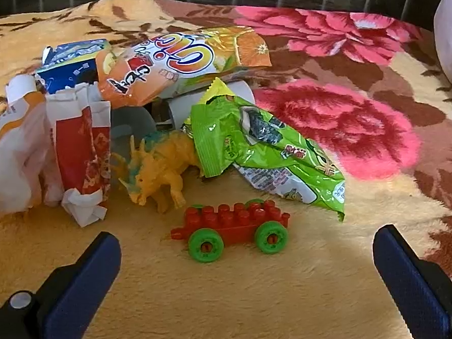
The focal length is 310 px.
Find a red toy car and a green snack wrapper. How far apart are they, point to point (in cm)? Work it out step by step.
Red toy car: pixel (259, 221), depth ≈ 18.5 cm
Green snack wrapper: pixel (285, 163), depth ≈ 21.6 cm
Gap in the image plane ≈ 3.8 cm
Depth gap = 21.6 - 18.5 = 3.1 cm
Total distance = √(gap in the image plane² + depth gap²) = √(3.8² + 3.1²) = 4.9 cm
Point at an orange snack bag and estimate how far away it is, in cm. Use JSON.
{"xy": [168, 64], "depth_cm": 22.9}
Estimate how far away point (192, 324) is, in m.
0.133
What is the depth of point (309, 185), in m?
0.221
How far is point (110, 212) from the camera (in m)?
0.189
